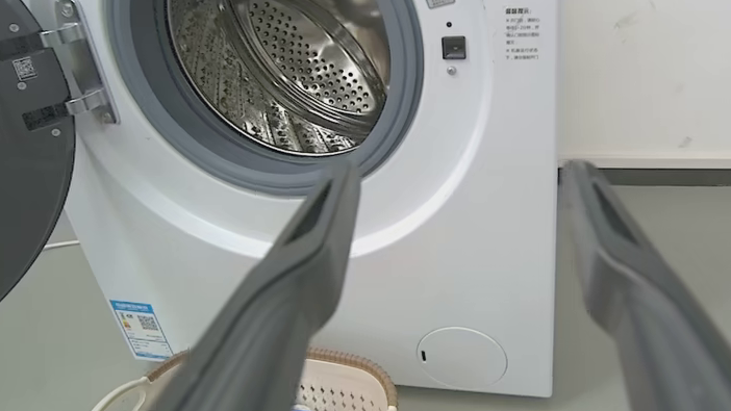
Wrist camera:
<question>How far back from the lens is pixel <704, 145>?</question>
<answer>98.1 centimeters</answer>
<question>How far away from the viewer does pixel <127, 248> sit?</question>
<answer>71.9 centimeters</answer>
<question>How much farther away does pixel <76, 389> sit than pixel <52, 149>?</question>
<answer>27.4 centimeters</answer>
<question>How far would I have to move to get from pixel <422, 29> to pixel <76, 389> in a straight line?</question>
<answer>76.0 centimeters</answer>
<question>How far does the camera sit from pixel <5, 393>?</question>
<answer>88.8 centimeters</answer>
<question>Pixel <422, 29> or pixel <539, 334>: which one is nearer the camera?</question>
<answer>pixel <422, 29></answer>
